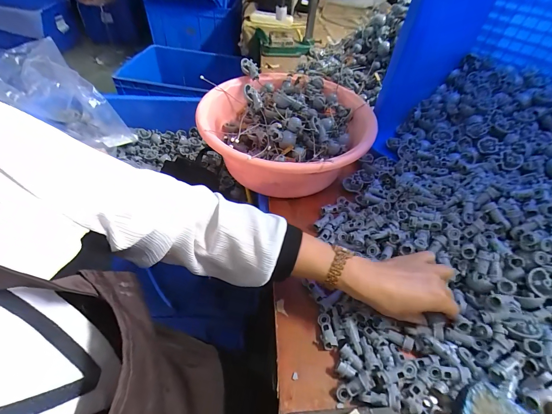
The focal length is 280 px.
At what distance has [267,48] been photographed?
3.700 feet

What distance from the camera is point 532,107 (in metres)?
0.645

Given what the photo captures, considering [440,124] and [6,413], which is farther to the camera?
[440,124]

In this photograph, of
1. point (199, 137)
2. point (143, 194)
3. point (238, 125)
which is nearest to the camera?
point (143, 194)

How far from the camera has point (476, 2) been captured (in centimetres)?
64.7

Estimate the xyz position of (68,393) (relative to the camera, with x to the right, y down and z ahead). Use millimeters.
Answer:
(-127, 114, 170)

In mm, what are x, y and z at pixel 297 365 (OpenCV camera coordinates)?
(27, 193, 340)

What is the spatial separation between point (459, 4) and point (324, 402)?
81.2 centimetres

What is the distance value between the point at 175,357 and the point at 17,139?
12.79 inches

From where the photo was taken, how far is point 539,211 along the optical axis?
41.6cm

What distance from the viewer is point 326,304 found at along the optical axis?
1.243 feet

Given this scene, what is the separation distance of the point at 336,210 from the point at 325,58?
675 millimetres

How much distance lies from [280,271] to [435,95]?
690 millimetres

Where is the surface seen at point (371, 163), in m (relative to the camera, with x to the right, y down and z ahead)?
(0.205, -0.093, 0.602)

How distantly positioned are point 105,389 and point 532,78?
40.00 inches

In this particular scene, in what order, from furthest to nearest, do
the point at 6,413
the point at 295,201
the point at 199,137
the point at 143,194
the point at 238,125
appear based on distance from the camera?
the point at 199,137 → the point at 238,125 → the point at 295,201 → the point at 143,194 → the point at 6,413

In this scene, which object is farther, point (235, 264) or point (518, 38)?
point (518, 38)

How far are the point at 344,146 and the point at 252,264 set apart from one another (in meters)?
0.313

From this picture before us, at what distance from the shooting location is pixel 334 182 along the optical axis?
23.09 inches

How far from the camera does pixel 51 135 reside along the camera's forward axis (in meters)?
0.222

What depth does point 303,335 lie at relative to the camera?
365 mm

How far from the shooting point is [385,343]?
13.69 inches
